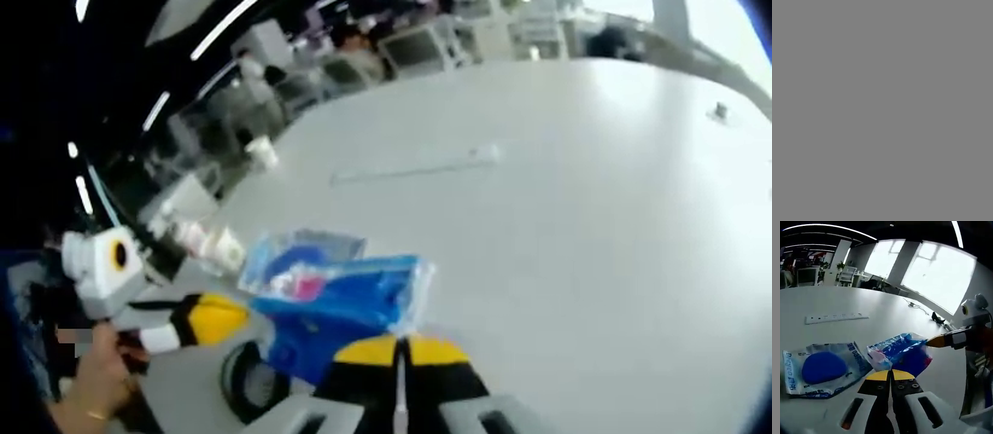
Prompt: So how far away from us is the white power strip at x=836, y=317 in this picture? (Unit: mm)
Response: 347

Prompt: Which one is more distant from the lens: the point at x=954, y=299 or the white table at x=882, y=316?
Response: point at x=954, y=299

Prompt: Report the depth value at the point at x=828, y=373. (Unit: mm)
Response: 154

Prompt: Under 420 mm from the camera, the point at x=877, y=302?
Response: no

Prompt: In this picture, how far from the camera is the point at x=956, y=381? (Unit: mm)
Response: 268

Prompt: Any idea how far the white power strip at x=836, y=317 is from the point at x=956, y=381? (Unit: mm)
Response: 584

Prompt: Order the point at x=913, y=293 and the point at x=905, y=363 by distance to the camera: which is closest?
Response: point at x=905, y=363

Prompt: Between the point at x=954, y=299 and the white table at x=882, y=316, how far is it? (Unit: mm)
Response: 1992

